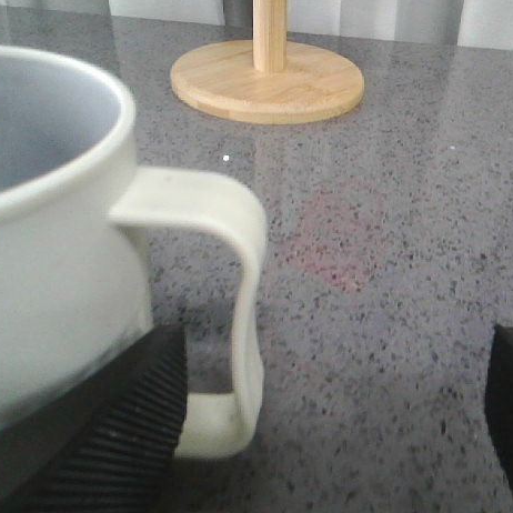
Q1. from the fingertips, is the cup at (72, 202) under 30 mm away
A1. No

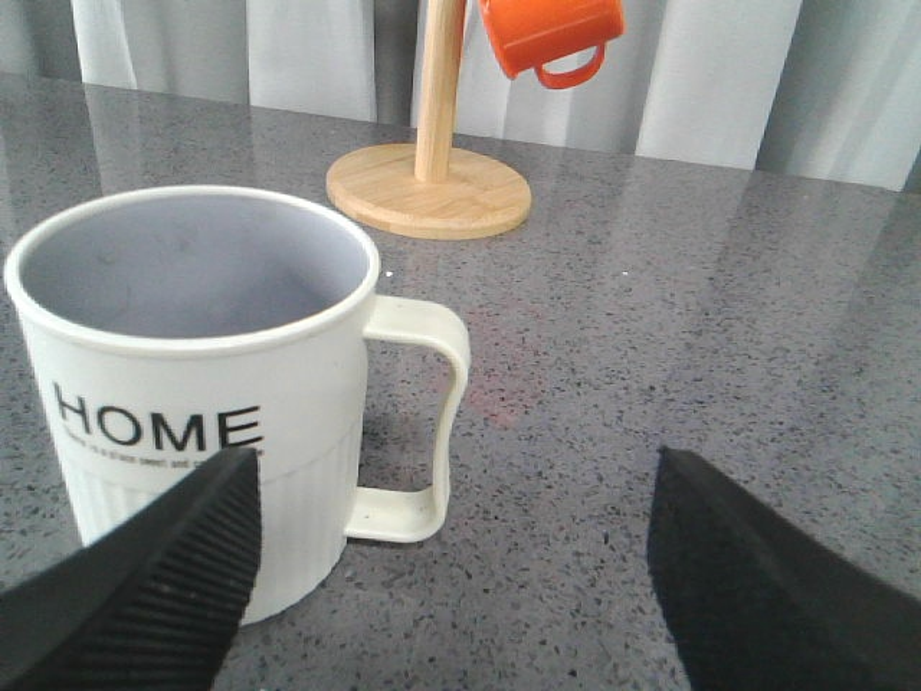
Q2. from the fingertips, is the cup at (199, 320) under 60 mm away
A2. No

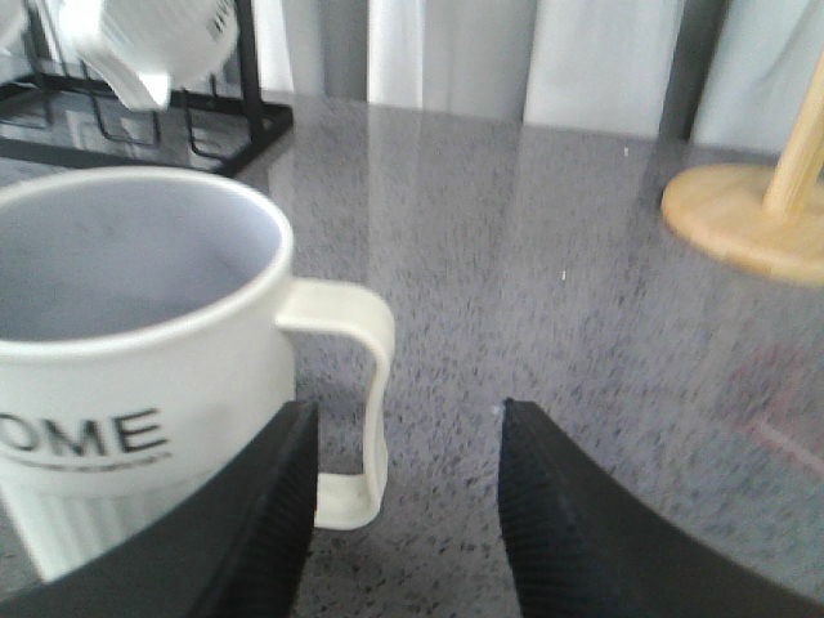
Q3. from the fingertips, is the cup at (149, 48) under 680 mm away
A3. Yes

